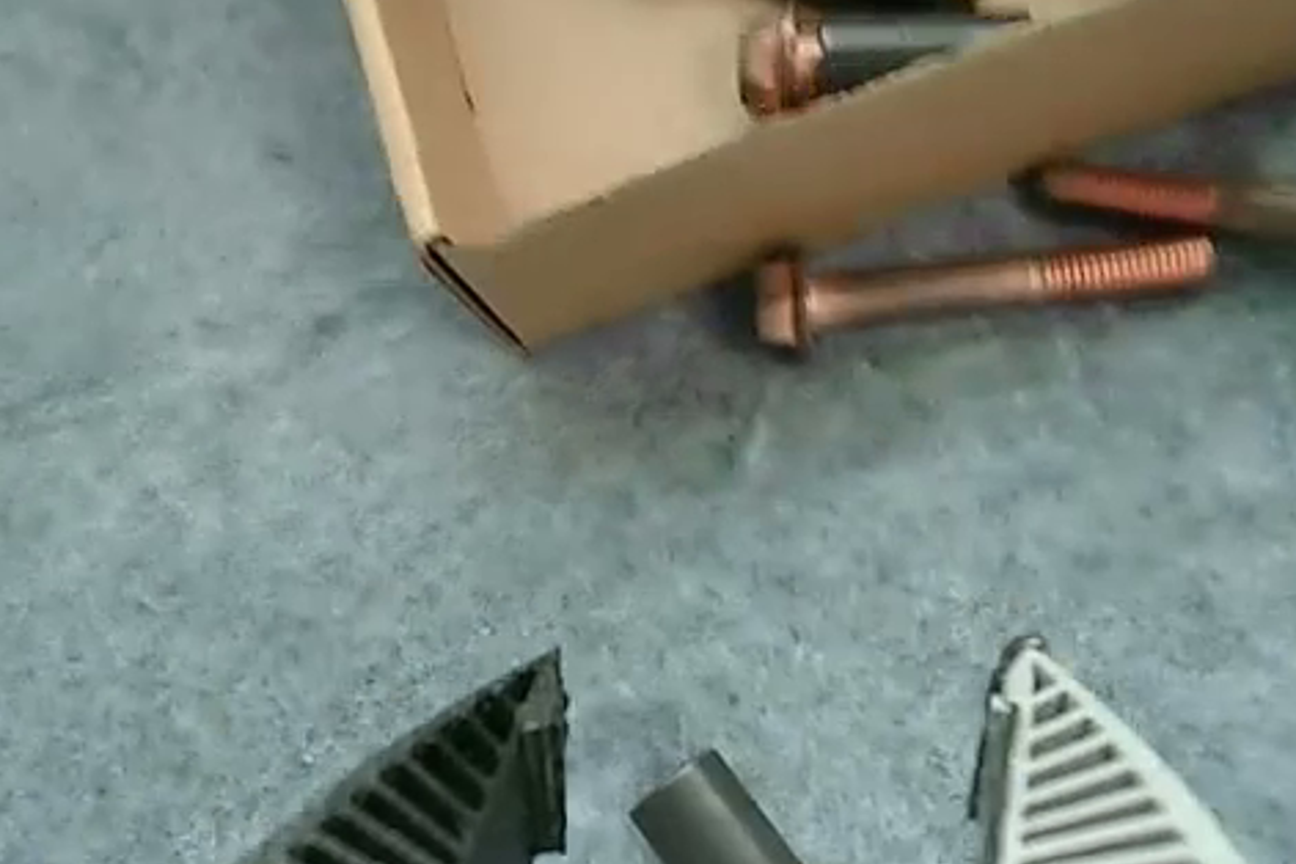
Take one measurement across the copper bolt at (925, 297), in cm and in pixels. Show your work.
Physical span ≈ 7.4 cm
Endpoints: (756, 304), (1205, 286)
Apparent span = √((1205 − 756)² + (304 − 286)²) = 449 px
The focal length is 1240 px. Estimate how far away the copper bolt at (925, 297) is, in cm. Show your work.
Depth = focal length × physical span ÷ apparent span = 1240 × 7.4 ÷ 449 = 20.4 cm
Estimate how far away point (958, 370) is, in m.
0.215
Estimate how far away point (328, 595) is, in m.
0.234
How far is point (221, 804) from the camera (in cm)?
23.0
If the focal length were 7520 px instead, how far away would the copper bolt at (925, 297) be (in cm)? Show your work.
Depth = focal length × physical span ÷ apparent span = 7520 × 7.4 ÷ 449 = 123.9 cm
